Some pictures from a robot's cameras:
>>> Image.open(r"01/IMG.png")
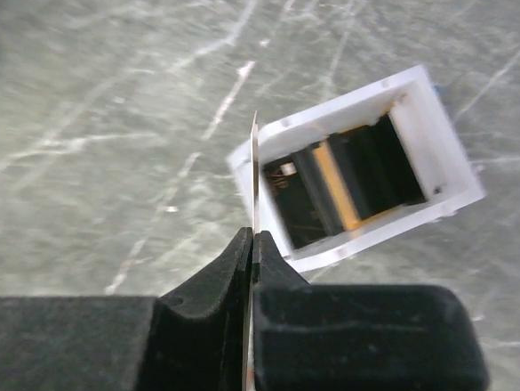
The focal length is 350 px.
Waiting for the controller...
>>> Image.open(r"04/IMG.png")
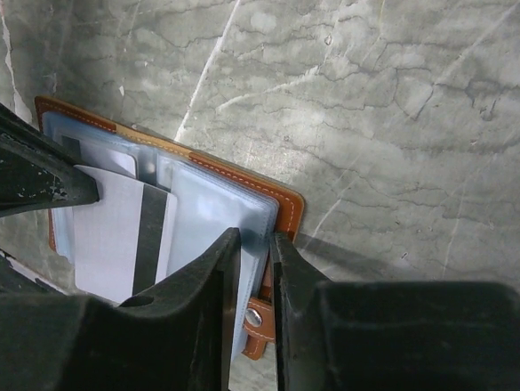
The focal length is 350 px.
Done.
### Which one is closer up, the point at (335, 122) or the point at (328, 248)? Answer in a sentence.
The point at (335, 122) is nearer.

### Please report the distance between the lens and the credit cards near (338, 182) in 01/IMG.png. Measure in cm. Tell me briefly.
33.8 cm, roughly.

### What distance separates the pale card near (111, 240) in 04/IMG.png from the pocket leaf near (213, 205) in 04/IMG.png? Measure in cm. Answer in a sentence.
They're about 7.2 cm apart.

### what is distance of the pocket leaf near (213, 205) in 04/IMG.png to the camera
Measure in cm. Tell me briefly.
Close to 15.9 cm.

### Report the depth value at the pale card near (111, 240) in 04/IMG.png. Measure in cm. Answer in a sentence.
That's 19.3 cm.

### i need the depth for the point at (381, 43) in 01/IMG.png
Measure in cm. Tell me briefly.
Maybe 36.8 cm.

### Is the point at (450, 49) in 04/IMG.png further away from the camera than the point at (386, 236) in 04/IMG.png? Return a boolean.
false

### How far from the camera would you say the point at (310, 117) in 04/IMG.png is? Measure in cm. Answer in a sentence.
The point at (310, 117) in 04/IMG.png sits about 13.1 cm away.

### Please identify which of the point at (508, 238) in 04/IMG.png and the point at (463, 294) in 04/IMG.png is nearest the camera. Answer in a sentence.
Pretty sure it's the point at (463, 294) in 04/IMG.png.

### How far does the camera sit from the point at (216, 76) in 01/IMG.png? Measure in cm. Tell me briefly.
Roughly 36.9 cm from the viewpoint.

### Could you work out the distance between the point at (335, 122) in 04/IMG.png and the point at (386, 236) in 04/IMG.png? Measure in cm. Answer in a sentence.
It comes to 4.8 cm.

